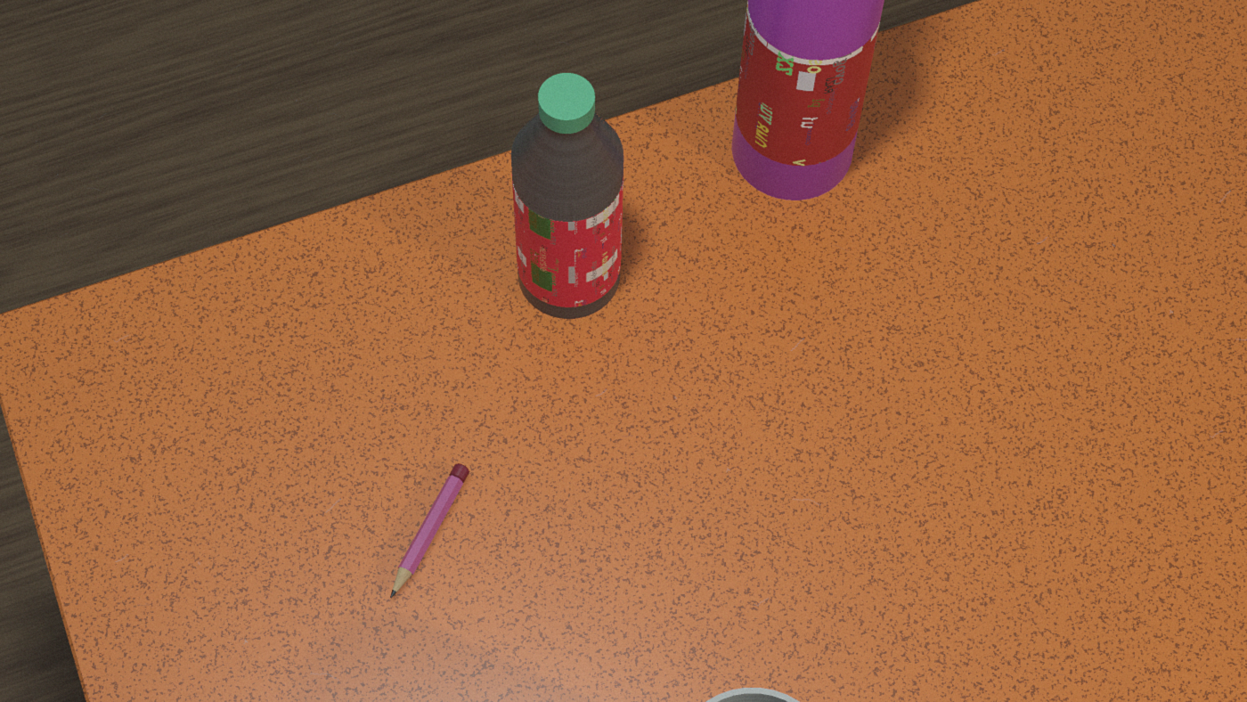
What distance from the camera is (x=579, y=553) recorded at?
3.990 ft

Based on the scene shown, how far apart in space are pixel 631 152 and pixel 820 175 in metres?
0.12

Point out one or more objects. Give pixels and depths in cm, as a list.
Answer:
- bottle [567, 202]: 116.7 cm

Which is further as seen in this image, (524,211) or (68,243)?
(68,243)

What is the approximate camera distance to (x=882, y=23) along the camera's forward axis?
7.498 feet

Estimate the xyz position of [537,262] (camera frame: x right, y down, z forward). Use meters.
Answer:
(-0.050, -0.051, 1.235)

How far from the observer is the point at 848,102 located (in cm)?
124.5

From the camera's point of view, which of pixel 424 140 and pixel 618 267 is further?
pixel 424 140

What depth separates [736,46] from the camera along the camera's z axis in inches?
89.31

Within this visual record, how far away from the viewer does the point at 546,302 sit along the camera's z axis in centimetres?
127.3

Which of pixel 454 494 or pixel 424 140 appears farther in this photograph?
pixel 424 140

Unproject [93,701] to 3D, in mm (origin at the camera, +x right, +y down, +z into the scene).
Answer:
(-291, 192, 1172)

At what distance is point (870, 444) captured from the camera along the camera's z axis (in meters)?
1.25

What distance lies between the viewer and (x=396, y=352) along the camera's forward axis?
1.27 metres

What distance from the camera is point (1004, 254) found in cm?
131.1

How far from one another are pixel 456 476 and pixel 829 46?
0.32 metres

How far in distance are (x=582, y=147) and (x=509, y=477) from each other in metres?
0.21

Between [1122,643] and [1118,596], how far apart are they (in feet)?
0.09
